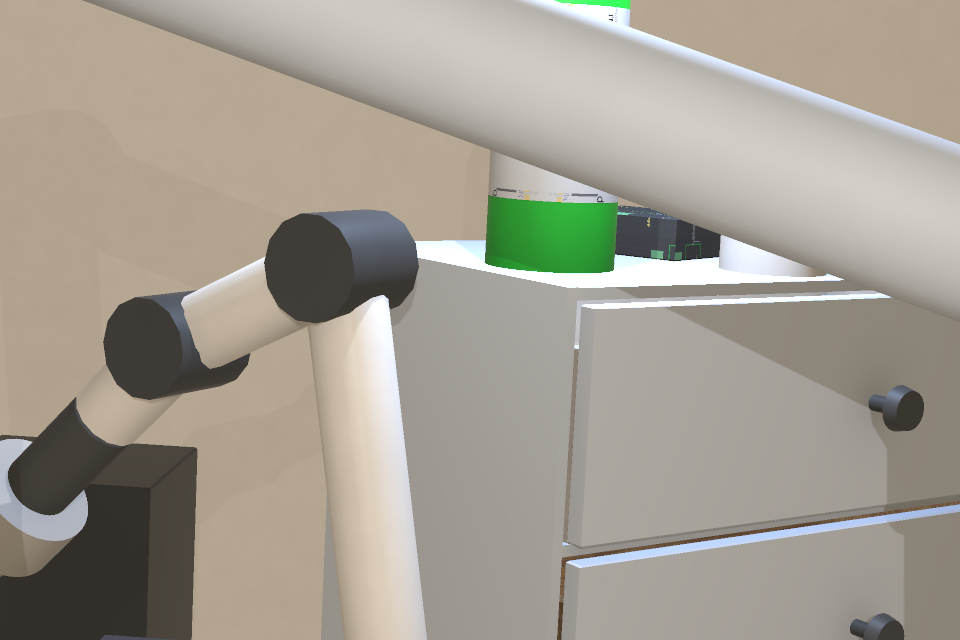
pixel (98, 106) depth estimate: 3776mm
point-to-point distance pixel (727, 75)–pixel (98, 106): 3303mm
depth reading for pixel (505, 612): 959mm
pixel (667, 189) distance to camera: 629mm
